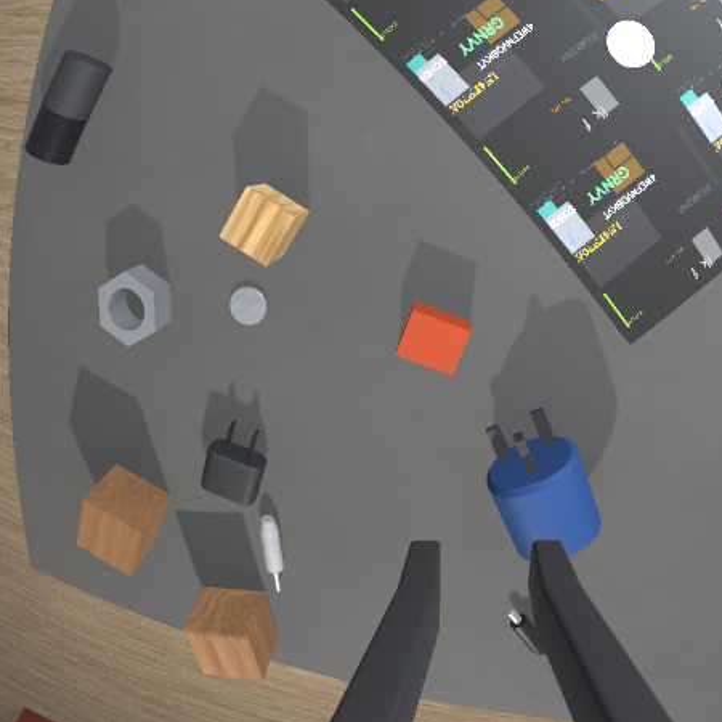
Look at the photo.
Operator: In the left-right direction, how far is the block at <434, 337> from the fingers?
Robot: Left by 0.016 metres
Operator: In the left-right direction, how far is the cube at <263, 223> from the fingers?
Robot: Left by 0.084 metres
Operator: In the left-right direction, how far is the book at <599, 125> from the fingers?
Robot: Right by 0.051 metres
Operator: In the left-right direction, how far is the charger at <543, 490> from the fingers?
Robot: Right by 0.031 metres
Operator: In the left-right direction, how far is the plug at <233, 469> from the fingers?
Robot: Left by 0.116 metres
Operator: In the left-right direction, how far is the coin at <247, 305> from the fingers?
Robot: Left by 0.102 metres
